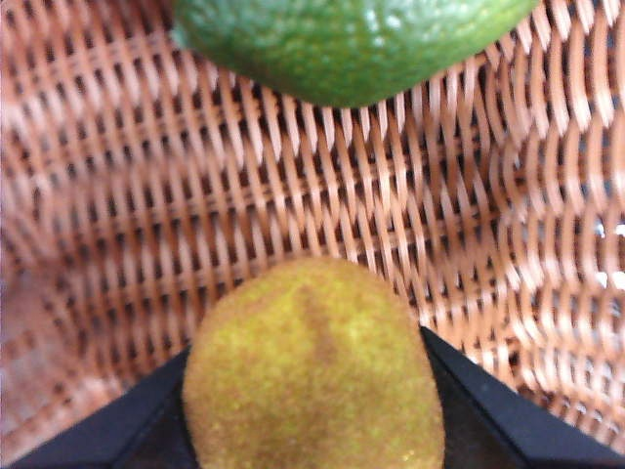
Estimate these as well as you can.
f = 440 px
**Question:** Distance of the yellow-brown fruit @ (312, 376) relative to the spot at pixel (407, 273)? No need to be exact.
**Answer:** Roughly 63 millimeters

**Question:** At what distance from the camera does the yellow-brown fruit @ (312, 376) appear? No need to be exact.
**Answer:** Roughly 81 millimeters

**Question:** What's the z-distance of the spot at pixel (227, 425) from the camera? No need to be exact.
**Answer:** Roughly 81 millimeters

